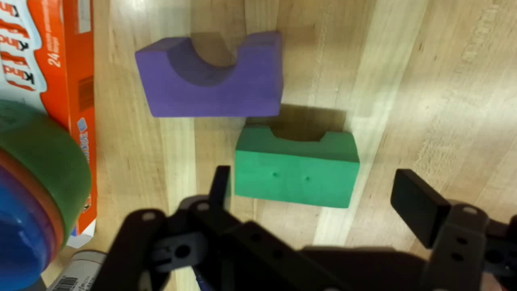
[request] Which has fewer pixel columns between it and the image's right edge: the purple block located at x=194, y=89 or the green foam arch block located at x=299, y=172?
[reply] The green foam arch block
[request] Mirror the photo across its vertical centre line. From the purple block located at x=194, y=89, which way is the green foam arch block located at x=299, y=172 now, left or right?
[reply] Left
